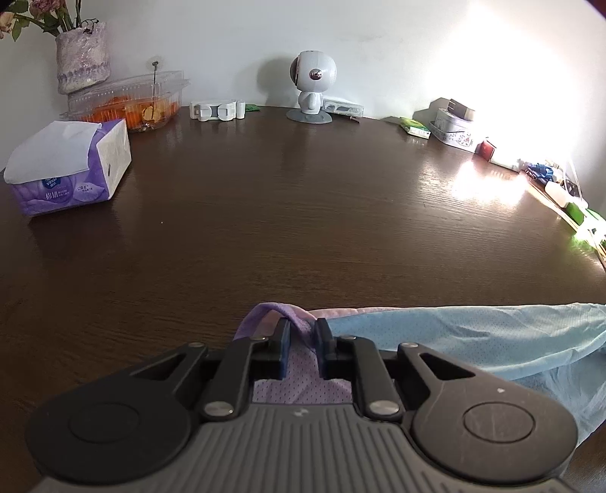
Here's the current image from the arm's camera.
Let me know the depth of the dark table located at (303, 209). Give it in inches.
It's 10.7 in away.
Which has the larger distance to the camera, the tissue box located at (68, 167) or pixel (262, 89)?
My answer is pixel (262, 89).
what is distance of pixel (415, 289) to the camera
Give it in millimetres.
Maybe 213 mm.
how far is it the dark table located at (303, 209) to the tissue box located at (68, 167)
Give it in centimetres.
The distance is about 24.7 cm.
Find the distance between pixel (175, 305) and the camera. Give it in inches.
That's 7.1 in.
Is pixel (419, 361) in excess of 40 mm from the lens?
Yep
